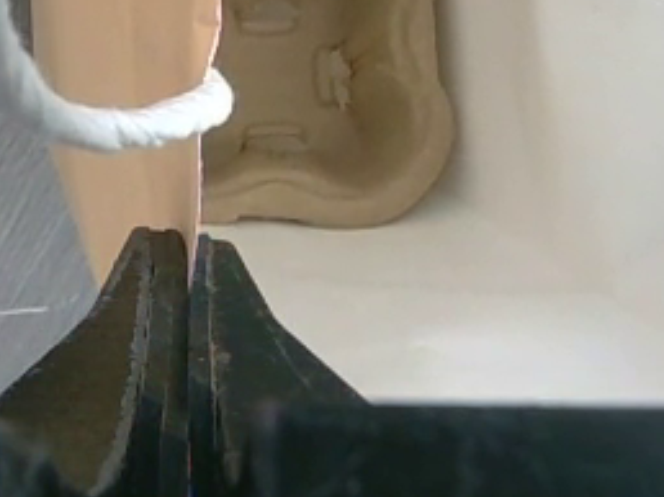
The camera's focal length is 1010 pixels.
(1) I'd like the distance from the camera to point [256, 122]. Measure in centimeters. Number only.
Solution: 33.9
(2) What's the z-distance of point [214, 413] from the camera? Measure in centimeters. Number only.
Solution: 8.4
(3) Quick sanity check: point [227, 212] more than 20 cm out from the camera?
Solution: yes
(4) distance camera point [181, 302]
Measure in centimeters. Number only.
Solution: 11.2
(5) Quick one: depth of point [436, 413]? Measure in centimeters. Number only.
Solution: 3.7
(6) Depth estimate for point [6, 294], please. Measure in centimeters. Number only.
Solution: 38.9
